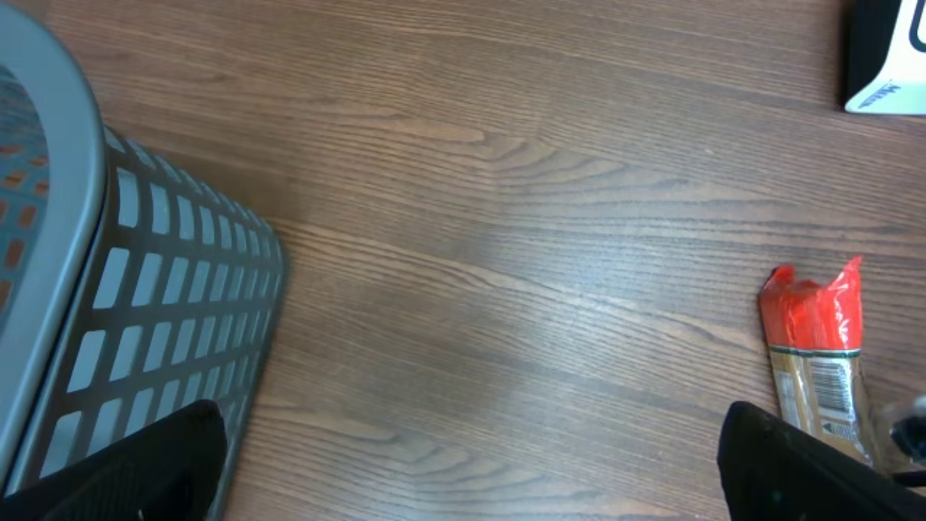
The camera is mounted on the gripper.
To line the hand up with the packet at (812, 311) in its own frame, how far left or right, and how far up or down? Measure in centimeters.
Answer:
Right: 27.1cm, down: 12.3cm.
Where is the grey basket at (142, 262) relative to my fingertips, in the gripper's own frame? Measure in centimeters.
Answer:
Left: 15.0cm, down: 2.3cm, forward: 12.3cm.
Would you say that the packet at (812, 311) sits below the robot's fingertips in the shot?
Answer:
No.
